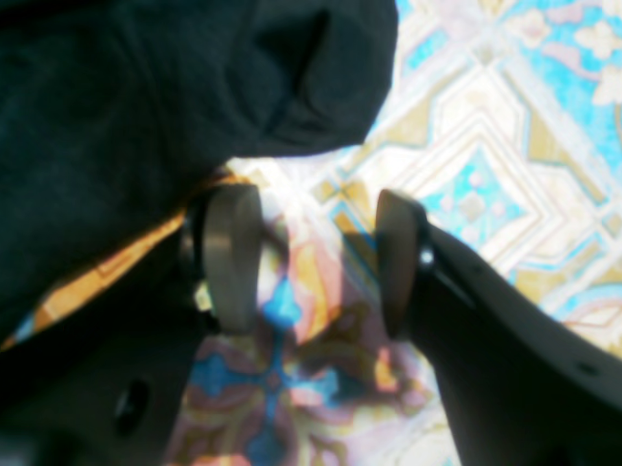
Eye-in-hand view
**camera to pixel (124, 165) distance pls
I need it in cm. Roughly is fine. Don't use digits.**
eleven centimetres

**what is distance of pixel (354, 133) to the camera
I need it in cm. Roughly is fine. Don't use digits.**
eleven centimetres

**Kindly provide the distance between pixel (536, 279) and pixel (52, 100). I need it in cm. Roughly is fine. Don't use digits.**
seventeen centimetres

**How long would a straight line from pixel (124, 165) to pixel (354, 133) be? I need it in cm. Roughly is fine. Don't use digits.**
seven centimetres

**What's the distance from my viewpoint to pixel (330, 331)? I need it in cm. Roughly is fine. Don't use digits.**
twelve centimetres

**What's the depth to pixel (536, 279)? I need it in cm. Roughly is fine. Don't use digits.**
twelve centimetres

